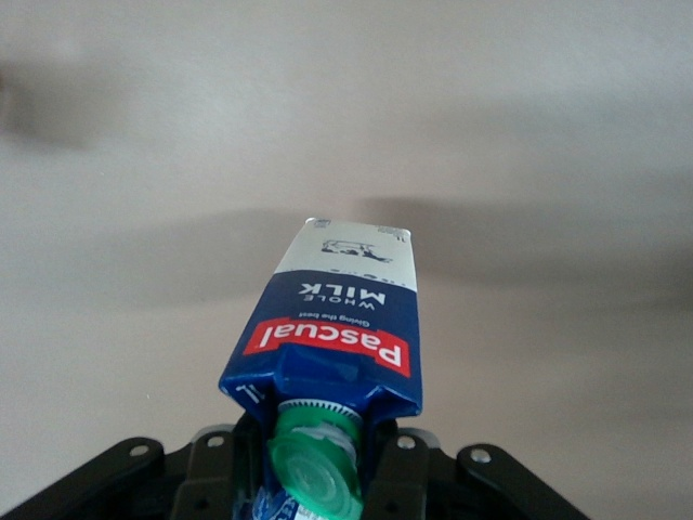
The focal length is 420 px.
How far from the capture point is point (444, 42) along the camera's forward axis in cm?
36.2

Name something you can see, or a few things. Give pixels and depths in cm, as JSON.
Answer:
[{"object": "milk", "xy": [337, 326], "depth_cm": 13.9}, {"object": "green cap", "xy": [316, 468], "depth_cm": 11.7}]

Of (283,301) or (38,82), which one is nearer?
(283,301)

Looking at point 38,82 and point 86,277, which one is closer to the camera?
point 38,82

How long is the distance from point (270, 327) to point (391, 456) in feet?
0.18

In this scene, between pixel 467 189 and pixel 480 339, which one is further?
pixel 480 339

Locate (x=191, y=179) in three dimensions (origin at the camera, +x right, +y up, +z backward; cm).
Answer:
(-15.6, 8.4, -41.0)

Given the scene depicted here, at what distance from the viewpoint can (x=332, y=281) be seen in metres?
0.17

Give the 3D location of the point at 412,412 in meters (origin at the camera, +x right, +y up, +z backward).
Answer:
(0.018, -0.043, -0.121)

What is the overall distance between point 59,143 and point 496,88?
0.42 m

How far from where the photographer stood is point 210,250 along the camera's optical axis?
1.427 ft

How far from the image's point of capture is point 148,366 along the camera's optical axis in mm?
487

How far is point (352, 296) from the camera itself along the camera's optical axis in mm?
156

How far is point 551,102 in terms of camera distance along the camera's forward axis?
0.38 meters

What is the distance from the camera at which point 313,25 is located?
36.1 cm

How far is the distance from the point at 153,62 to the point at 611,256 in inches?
18.79

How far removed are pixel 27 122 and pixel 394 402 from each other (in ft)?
1.50

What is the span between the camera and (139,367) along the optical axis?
0.49 meters
